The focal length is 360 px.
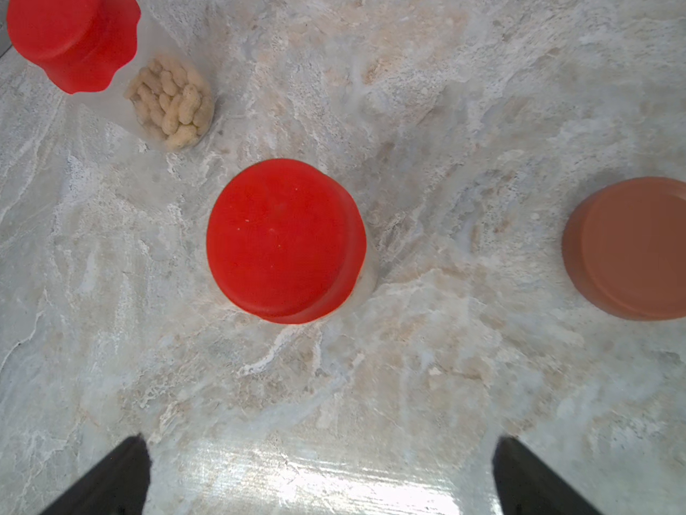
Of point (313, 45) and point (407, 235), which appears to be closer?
point (407, 235)

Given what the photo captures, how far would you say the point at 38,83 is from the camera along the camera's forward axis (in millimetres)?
359

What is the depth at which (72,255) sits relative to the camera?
0.326 metres

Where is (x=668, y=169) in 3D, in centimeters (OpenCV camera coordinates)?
(21.4, -5.4, 24.9)

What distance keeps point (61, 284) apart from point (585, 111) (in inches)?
17.81

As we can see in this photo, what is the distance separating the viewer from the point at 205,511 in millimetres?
276

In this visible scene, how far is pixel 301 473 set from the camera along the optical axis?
0.267 metres

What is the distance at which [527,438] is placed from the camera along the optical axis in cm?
24.5

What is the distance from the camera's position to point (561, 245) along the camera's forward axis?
0.254 metres

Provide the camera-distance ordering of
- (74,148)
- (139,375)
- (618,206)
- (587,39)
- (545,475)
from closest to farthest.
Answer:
1. (545,475)
2. (618,206)
3. (587,39)
4. (139,375)
5. (74,148)

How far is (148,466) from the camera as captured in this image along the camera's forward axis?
0.094m

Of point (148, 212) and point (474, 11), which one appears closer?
point (474, 11)

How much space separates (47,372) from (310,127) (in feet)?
1.021

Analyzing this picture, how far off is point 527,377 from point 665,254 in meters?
0.107

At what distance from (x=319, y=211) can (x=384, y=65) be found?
0.639 ft

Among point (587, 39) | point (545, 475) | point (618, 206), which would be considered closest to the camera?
point (545, 475)

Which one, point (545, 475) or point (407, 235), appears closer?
point (545, 475)

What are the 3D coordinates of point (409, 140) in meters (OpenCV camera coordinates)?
(0.050, -0.084, 0.281)

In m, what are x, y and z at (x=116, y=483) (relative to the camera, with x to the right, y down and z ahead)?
(-0.050, 0.047, 0.079)

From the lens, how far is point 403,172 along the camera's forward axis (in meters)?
0.279

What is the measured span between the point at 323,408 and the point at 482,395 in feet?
0.366

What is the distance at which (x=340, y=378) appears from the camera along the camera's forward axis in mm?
270

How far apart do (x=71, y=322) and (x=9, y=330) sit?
72mm
